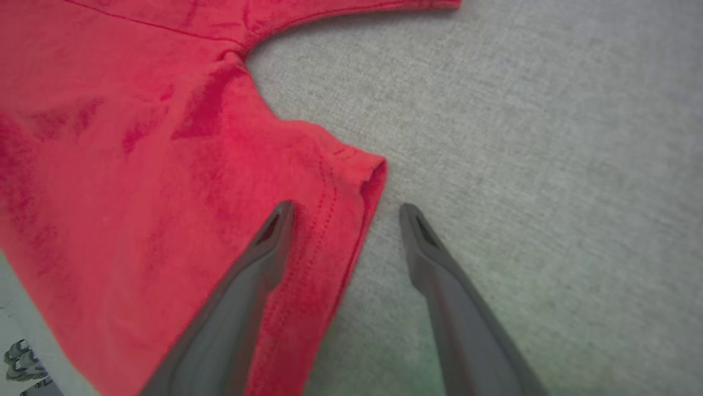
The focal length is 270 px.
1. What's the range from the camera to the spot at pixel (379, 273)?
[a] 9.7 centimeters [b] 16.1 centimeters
a
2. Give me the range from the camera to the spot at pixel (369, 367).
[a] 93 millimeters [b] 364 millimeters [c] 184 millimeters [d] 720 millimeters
a
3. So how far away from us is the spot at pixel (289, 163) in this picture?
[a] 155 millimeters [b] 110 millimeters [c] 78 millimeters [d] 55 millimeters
b
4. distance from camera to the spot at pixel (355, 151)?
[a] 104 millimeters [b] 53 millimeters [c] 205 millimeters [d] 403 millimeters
a
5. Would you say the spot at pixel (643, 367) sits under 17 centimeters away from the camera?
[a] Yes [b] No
a
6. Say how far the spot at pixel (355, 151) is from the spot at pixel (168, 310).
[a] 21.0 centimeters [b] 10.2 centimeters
b
